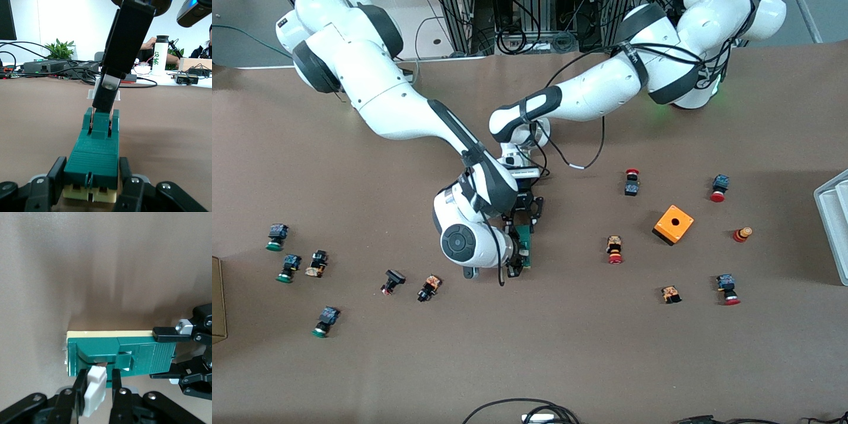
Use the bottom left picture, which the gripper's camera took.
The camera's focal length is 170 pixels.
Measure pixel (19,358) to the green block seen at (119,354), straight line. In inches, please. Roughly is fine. 4 inches
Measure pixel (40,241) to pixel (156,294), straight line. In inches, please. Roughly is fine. 5 inches
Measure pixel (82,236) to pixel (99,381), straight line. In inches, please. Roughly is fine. 5 inches
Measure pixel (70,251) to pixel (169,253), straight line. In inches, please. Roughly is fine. 4 inches
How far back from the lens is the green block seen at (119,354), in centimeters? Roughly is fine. 17 centimeters
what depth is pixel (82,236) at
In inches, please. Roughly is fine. 6 inches
